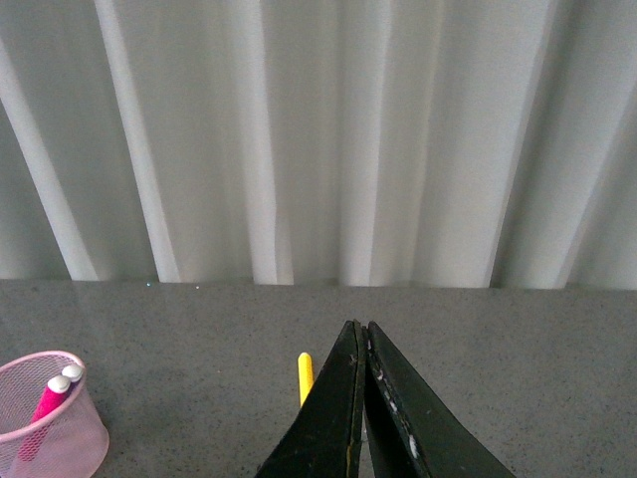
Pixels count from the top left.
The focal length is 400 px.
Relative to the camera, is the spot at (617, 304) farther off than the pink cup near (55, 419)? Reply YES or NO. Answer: YES
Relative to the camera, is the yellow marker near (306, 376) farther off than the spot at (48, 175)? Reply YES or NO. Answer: NO
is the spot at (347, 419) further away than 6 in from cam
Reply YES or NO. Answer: NO
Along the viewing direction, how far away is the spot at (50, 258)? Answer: 661 mm
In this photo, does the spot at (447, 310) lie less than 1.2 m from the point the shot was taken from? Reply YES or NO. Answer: YES
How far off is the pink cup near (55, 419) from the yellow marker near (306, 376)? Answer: 243 mm
